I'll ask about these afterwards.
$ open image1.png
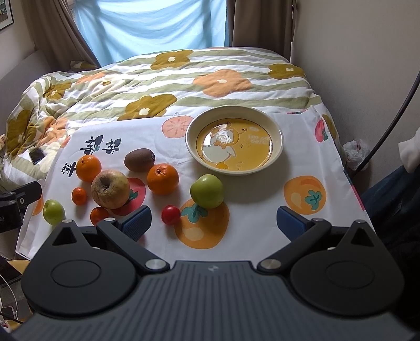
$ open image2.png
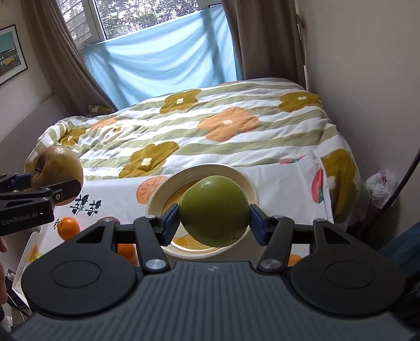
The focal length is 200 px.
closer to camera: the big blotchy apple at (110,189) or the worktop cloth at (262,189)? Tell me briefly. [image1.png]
The big blotchy apple is closer.
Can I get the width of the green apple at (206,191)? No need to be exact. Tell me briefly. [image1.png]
Maybe 56 mm.
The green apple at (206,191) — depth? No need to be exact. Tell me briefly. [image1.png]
That's 306 mm.
